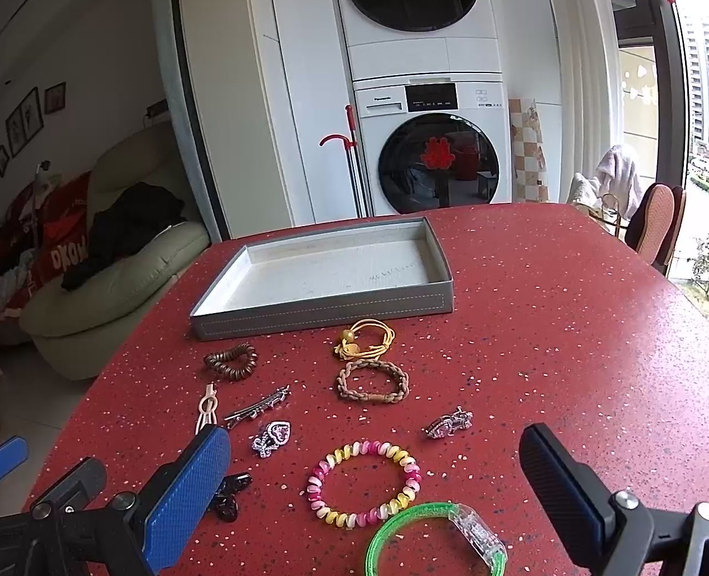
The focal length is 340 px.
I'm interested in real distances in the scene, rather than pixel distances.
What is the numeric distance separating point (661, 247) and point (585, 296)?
676 millimetres

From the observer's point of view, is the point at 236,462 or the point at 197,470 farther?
the point at 236,462

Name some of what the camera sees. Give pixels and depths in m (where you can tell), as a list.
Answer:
- grey tray [321, 315]: 0.348 m
- pink-yellow bracelet [364, 484]
- green bangle [436, 562]

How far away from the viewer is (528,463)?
0.291 ft

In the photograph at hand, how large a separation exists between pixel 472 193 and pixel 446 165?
16.4 centimetres

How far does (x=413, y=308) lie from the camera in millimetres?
339

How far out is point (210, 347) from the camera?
36.7 cm

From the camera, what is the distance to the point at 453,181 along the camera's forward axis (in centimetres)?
133.1

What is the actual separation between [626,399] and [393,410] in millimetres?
193

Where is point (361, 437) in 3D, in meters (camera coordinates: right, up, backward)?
(0.004, -0.106, -0.229)

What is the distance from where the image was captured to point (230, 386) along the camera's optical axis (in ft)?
0.986

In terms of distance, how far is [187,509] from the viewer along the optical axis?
2.75 inches

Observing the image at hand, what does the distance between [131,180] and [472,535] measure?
1855 mm

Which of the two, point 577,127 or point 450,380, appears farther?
point 577,127

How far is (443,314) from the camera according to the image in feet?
1.118

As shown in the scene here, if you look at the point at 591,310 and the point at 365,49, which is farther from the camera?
the point at 365,49

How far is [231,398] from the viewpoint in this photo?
28.6cm

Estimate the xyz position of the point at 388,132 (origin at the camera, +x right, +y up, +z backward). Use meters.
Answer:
(0.126, 0.622, -1.266)
